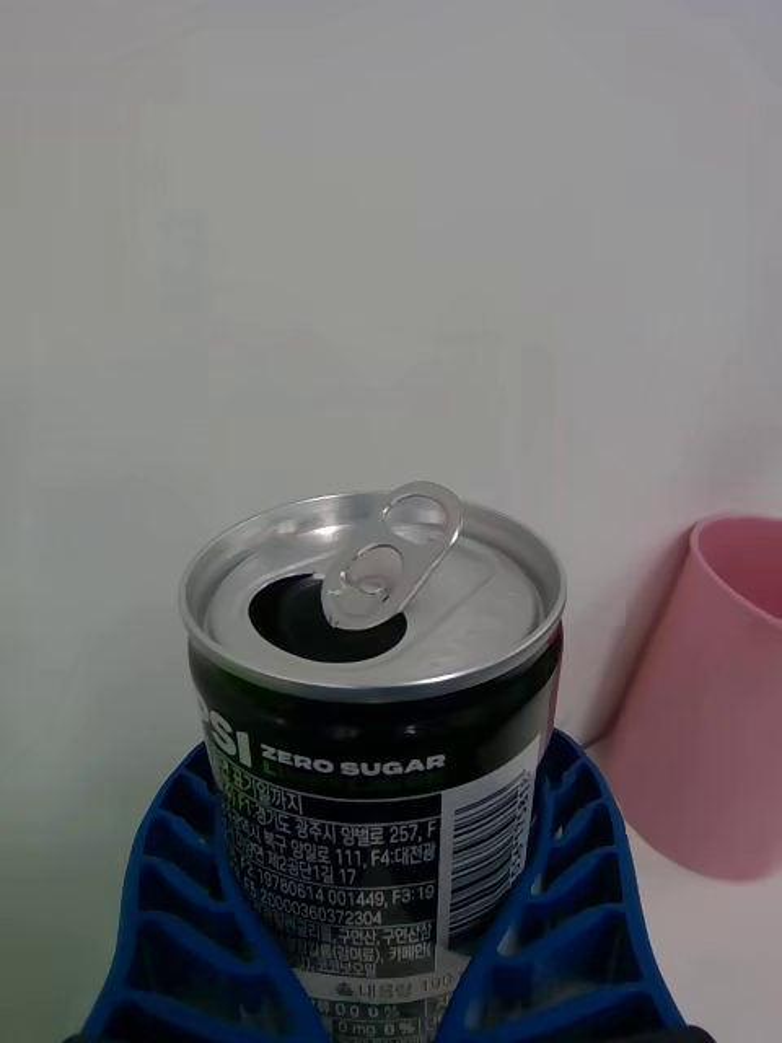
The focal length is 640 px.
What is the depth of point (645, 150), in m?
0.260
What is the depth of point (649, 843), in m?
0.487
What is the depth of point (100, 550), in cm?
20.9
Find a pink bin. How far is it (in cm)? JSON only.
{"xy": [696, 752], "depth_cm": 43.7}
